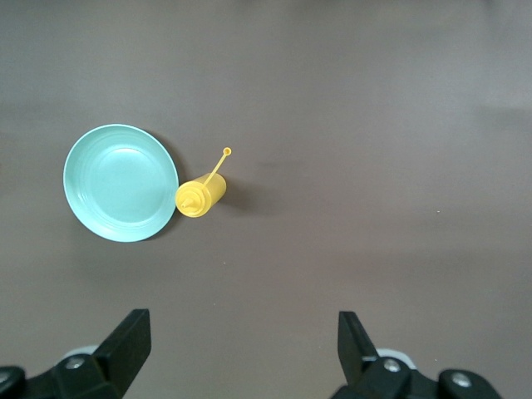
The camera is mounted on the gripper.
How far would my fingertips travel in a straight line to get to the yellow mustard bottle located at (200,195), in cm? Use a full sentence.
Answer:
From the fingertips, the distance to the yellow mustard bottle located at (200,195) comes to 26.2 centimetres.
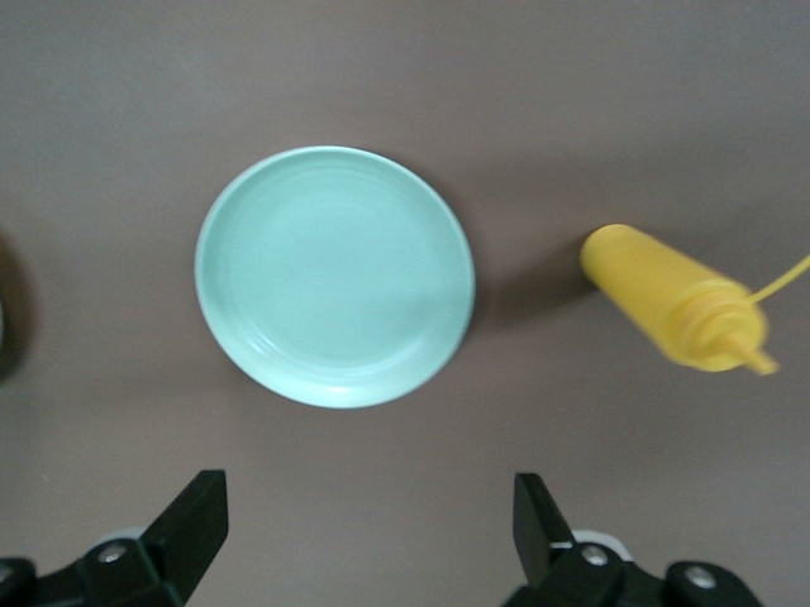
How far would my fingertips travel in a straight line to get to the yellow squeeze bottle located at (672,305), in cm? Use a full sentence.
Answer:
From the fingertips, the distance to the yellow squeeze bottle located at (672,305) comes to 17.8 centimetres.
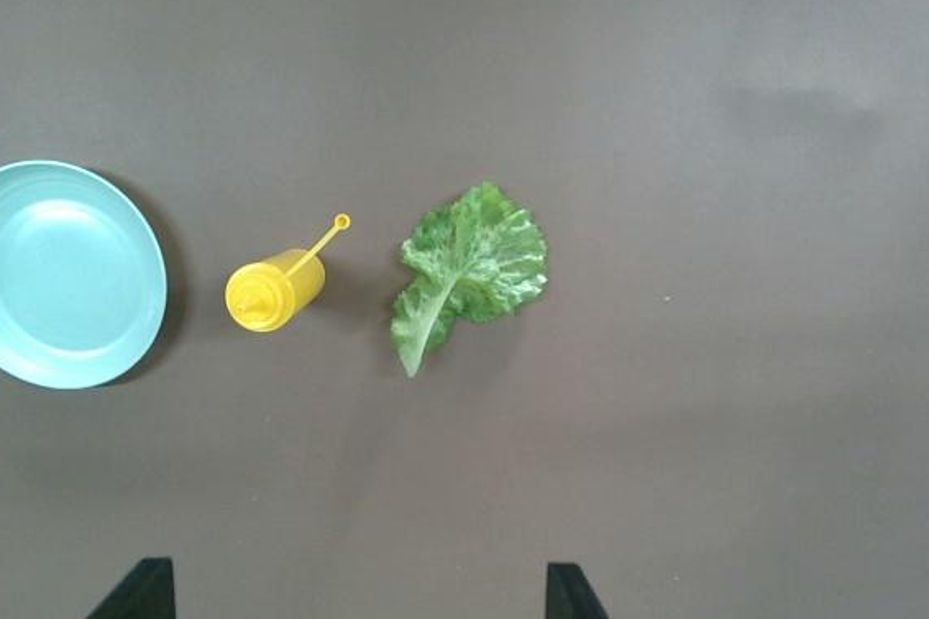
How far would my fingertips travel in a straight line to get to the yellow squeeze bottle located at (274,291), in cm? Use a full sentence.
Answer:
From the fingertips, the distance to the yellow squeeze bottle located at (274,291) comes to 28.4 centimetres.
